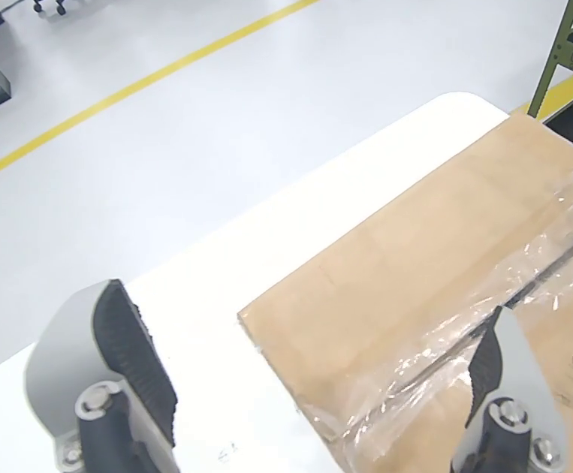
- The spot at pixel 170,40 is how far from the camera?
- 233.2 centimetres or so.
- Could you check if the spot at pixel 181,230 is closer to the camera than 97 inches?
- yes
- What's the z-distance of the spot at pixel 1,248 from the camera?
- Somewhere near 155.8 centimetres.
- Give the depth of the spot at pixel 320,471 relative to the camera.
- 32.6 centimetres from the camera.
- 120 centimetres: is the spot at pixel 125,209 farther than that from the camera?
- yes
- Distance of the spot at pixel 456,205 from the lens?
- The depth is 27.8 centimetres.
